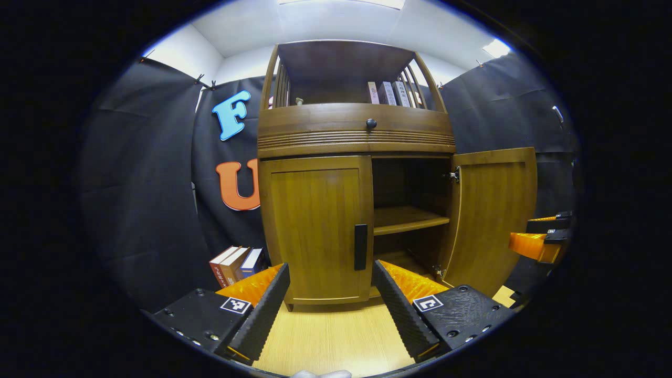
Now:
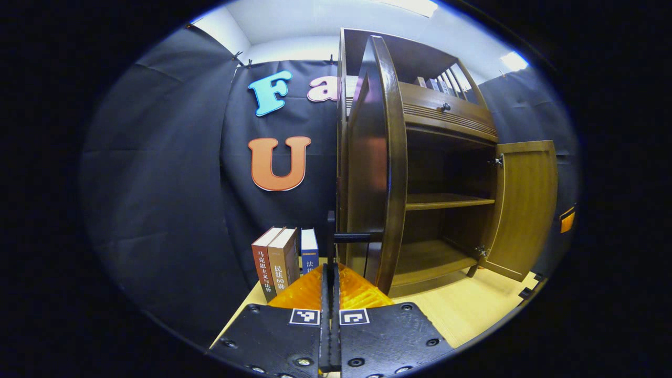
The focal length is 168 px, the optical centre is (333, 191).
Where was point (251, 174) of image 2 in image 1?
[221, 196]
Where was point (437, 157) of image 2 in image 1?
[396, 168]
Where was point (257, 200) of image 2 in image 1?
[229, 219]
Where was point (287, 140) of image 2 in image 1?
[249, 163]
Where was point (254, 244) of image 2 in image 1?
[211, 262]
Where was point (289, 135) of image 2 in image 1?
[250, 158]
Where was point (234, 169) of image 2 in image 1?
[207, 192]
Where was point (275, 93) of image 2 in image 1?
[235, 116]
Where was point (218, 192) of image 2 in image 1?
[195, 213]
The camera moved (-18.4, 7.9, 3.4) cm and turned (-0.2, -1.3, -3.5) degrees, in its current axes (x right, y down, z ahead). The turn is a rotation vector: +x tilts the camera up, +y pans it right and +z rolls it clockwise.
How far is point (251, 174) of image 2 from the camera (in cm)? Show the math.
Same point in image 1: (221, 196)
Lens distortion: too large to triangulate
Depth by eye: about 71.8 cm
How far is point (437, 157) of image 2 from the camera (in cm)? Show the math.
Same point in image 1: (396, 168)
Lens distortion: too large to triangulate
Depth by eye: about 66.8 cm
